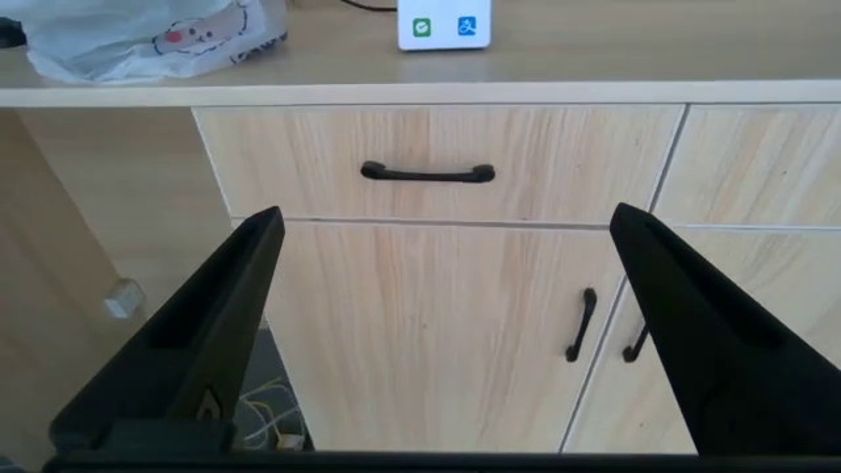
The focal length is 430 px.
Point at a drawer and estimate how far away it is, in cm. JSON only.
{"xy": [427, 171], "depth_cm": 39.8}
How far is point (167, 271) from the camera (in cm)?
115.0
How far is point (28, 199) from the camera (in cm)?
98.3
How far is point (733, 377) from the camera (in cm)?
7.5
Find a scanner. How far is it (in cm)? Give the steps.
Pixel: (444, 30)
Opposite edges: (397, 25), (492, 25)
Size in the image = 492 - 397 = 95 px
Physical size ~ 8.9 cm
Depth = focal length * physical size / size in the image = 430 * 8.9 / 95 = 40.3 cm
